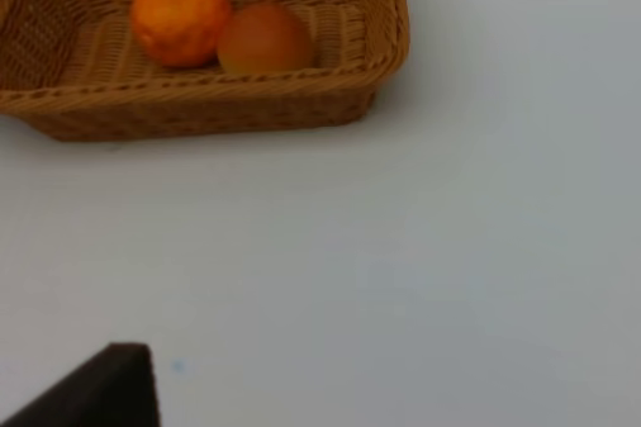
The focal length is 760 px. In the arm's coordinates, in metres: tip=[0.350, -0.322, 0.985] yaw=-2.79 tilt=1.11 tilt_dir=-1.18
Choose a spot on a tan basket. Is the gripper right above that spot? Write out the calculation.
Tan basket: pixel (191, 104)
Where the gripper would land: below the image
Error right in the image ≈ -0.161 m
Error up in the image ≈ 0.316 m
Image right, in the arm's axes = (cos(yaw), sin(yaw)) = (cos(-2.79), sin(-2.79)) = (-0.939, -0.344)
Image up, in the arm's axes = (-sin(yaw), cos(yaw)) = (0.344, -0.939)
Move = error right × image right + error up × image up = -0.161 × (-0.939, -0.344) + 0.316 × (0.344, -0.939) = (0.260, -0.241) m
Goal = tip + move = (0.350, -0.322) + (0.260, -0.241) = (0.610, -0.563) m
Length of the move = √(0.260² + (-0.241)²) = 0.355 m
Lined up (within 0.02 m)? 0.355 ≥ 0.02, so no
